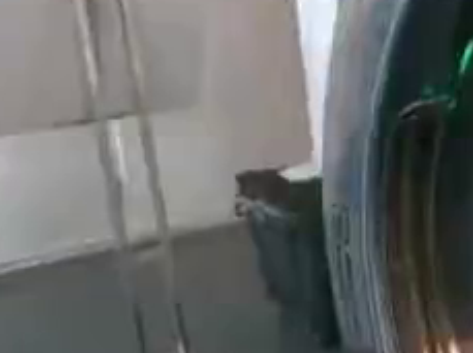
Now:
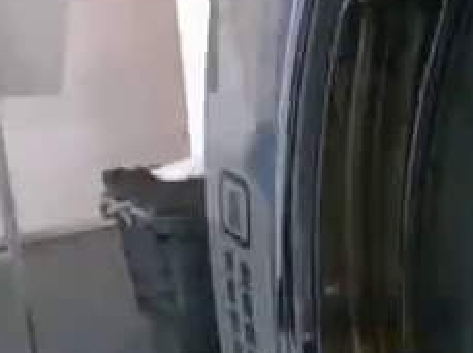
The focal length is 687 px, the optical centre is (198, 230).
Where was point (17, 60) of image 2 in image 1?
[160, 82]
